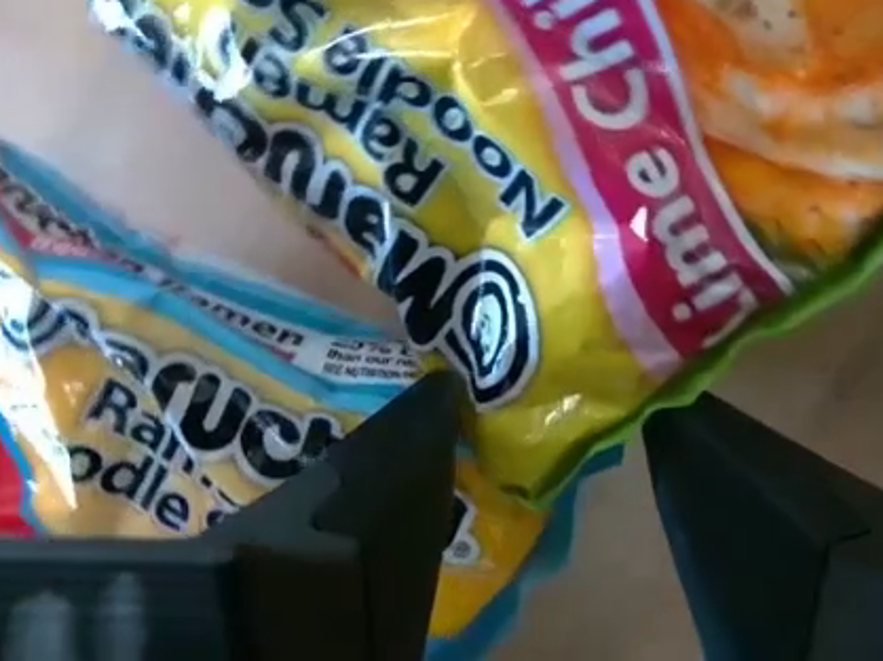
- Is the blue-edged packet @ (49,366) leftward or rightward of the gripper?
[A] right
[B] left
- [B] left
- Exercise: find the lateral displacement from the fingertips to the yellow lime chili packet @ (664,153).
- right 1.1 centimeters
